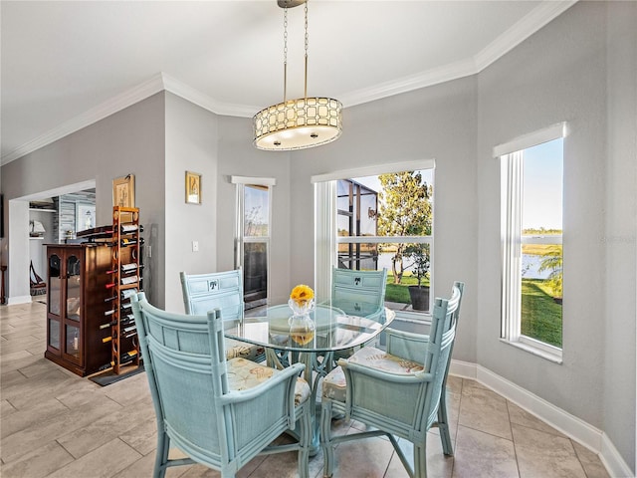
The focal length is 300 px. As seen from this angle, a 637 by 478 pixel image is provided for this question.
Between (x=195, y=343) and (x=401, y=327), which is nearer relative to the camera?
(x=195, y=343)

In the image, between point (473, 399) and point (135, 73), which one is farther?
point (135, 73)

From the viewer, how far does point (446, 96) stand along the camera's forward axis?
284cm

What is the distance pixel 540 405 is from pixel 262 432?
2.05 metres

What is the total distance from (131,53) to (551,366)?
414 cm

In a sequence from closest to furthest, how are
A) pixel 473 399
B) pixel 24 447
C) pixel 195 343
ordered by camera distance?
pixel 195 343
pixel 24 447
pixel 473 399

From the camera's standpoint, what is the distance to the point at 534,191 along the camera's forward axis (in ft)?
7.67

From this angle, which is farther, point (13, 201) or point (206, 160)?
point (13, 201)

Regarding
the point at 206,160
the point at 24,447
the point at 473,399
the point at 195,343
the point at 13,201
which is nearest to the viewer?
the point at 195,343

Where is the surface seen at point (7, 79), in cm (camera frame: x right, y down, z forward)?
(-308, -158, 295)

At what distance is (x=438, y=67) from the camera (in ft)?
9.15

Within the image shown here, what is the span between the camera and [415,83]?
296 cm

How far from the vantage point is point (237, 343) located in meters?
2.74

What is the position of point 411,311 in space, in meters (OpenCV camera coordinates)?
(1.00, 0.77, 3.18)

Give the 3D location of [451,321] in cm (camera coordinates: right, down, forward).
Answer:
(66, 41, 148)

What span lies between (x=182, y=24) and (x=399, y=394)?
284 cm

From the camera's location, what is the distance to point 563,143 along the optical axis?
202 centimetres

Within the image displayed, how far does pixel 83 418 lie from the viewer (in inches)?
83.0

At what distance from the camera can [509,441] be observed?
6.16 ft

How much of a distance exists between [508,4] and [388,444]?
120 inches

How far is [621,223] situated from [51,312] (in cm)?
476

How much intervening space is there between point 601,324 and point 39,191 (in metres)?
7.18

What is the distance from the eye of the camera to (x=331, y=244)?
3.59 meters
